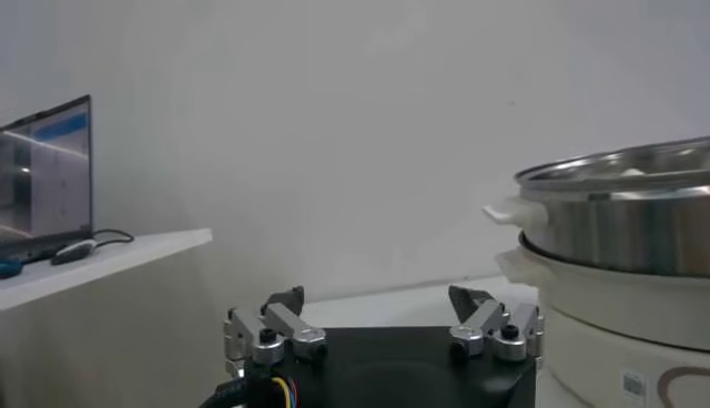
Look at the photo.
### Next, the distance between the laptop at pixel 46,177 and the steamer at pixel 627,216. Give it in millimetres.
837mm

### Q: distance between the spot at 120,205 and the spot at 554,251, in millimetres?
848mm

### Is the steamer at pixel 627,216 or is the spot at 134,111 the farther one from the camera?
The spot at 134,111

